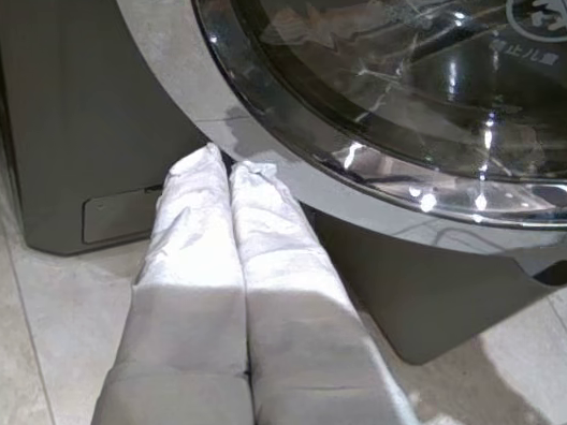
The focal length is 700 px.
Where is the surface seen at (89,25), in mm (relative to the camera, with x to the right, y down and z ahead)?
(-146, -142, 511)

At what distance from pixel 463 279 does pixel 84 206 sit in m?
0.40

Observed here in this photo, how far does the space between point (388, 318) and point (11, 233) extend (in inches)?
18.88

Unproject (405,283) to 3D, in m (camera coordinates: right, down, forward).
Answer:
(0.130, 0.079, 0.808)

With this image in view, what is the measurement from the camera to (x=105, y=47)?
0.54 meters

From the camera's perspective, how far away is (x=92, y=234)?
0.81 meters

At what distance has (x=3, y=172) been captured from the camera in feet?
2.90

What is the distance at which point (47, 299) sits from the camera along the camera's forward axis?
0.82 metres

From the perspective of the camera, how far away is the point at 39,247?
0.82m

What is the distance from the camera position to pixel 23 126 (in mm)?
605

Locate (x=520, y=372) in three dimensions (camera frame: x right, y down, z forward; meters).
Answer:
(0.290, 0.202, 0.937)

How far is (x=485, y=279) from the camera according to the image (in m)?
0.69

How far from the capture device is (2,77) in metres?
0.55

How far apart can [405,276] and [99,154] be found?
1.187 feet

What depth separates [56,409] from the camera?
2.503 ft

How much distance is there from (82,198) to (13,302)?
0.18 m
